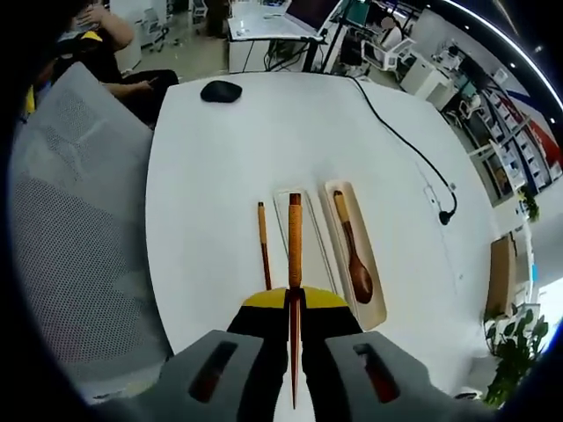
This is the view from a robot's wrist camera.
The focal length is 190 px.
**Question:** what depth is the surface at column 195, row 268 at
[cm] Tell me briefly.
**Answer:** The depth is 22.3 cm.

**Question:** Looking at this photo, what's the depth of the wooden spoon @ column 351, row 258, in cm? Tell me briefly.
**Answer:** It's 25.7 cm away.

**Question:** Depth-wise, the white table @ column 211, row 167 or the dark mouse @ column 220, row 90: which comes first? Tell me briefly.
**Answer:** The white table.

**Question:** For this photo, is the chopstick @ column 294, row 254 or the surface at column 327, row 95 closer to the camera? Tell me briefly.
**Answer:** The chopstick @ column 294, row 254 is nearer.

